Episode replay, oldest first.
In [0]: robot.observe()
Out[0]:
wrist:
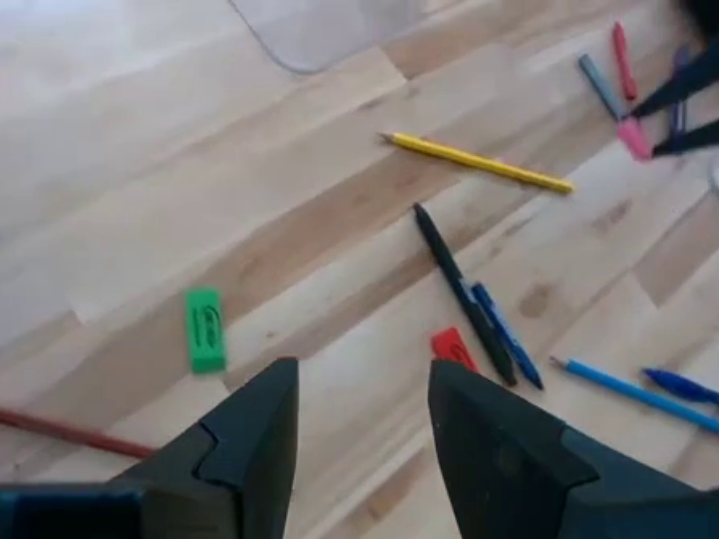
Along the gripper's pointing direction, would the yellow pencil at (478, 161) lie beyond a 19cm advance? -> yes
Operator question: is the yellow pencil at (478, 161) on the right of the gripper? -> yes
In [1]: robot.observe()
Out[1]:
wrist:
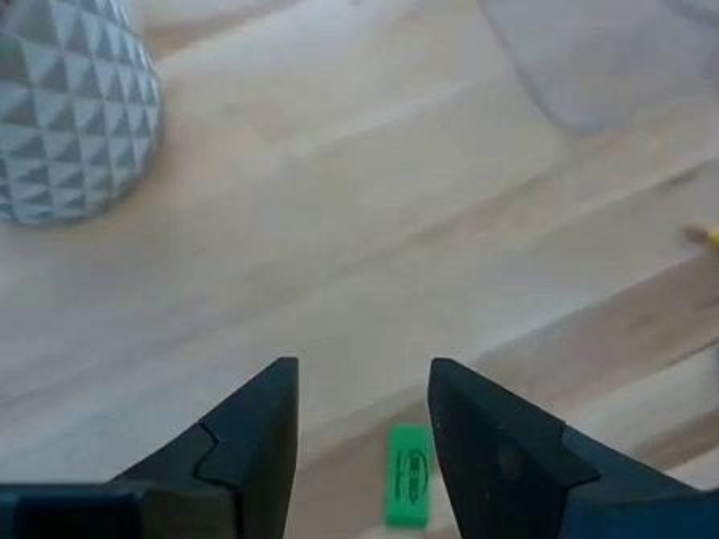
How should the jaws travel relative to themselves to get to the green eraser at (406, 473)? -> 2.8cm right, 11.2cm down and 11.0cm forward from the fingertips.
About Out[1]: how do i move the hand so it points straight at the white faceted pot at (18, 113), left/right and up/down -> Move the gripper 11.8cm left and 5.3cm up.
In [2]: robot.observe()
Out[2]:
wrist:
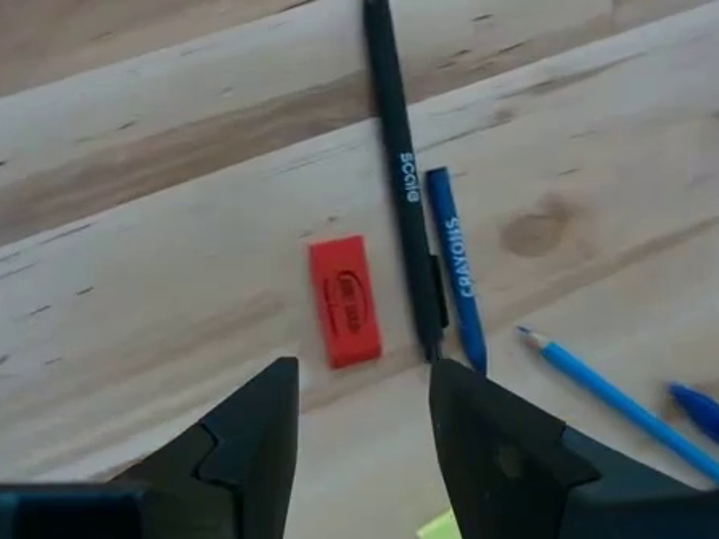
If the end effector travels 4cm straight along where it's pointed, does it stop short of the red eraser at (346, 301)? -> yes
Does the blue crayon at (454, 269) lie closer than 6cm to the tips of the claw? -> no
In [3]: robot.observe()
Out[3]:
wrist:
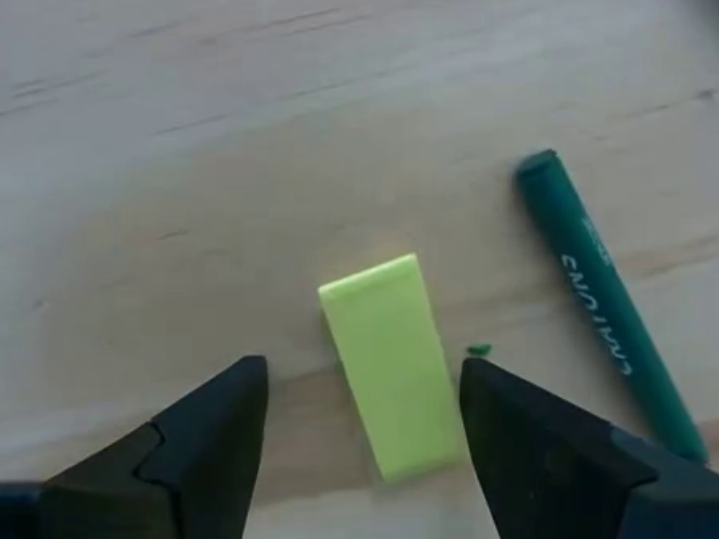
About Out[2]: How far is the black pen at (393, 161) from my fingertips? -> I'd put it at 10.8cm.
